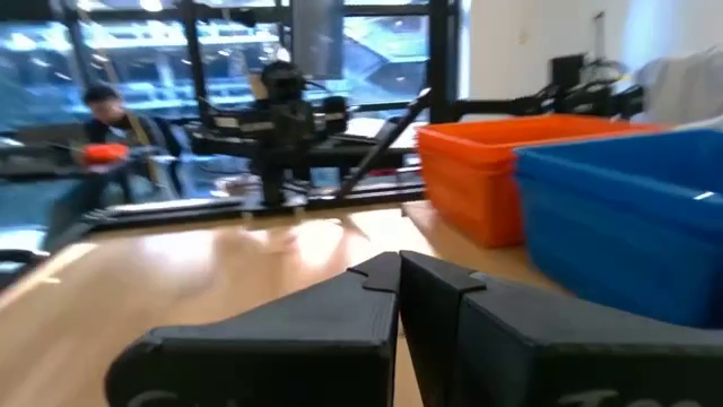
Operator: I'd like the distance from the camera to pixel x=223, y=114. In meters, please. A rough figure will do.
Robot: ~0.65 meters
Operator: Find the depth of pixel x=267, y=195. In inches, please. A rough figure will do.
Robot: ~30 inches
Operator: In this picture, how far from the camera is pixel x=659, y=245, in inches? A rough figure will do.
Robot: ~5 inches
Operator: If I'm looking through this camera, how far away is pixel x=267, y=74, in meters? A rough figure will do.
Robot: ~0.64 meters
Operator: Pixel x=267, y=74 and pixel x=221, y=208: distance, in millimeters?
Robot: ~309 millimeters
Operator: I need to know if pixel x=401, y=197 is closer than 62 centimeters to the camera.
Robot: No
